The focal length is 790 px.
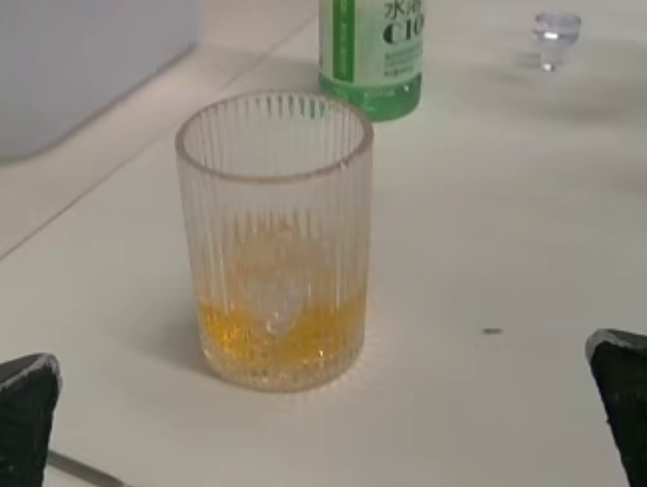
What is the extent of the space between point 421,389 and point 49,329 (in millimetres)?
161

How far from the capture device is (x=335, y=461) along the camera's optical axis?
27.4 cm

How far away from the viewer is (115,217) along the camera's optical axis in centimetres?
40.6

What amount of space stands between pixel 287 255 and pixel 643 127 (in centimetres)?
29.0

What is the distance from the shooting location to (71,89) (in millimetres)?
458

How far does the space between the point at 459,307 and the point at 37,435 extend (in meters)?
0.270

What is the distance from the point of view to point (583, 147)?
1.495ft

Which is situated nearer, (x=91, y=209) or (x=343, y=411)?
(x=343, y=411)

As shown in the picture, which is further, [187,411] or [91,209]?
[91,209]

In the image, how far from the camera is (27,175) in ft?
1.451

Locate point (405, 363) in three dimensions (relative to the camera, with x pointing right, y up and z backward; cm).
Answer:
(3.2, -4.8, -31.5)

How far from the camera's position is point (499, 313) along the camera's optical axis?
33.9 centimetres

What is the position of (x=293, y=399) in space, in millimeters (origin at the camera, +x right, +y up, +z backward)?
(-12, -60, -299)

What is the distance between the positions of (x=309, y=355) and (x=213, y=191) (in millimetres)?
75

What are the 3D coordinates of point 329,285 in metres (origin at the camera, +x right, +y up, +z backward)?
(0.002, -0.015, -0.281)

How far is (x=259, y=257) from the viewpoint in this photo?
27.0 centimetres

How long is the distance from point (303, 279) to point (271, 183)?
3.9cm

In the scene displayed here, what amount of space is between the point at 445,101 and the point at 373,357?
236 mm

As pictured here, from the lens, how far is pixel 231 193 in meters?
0.259

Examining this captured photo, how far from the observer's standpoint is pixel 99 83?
47.7cm
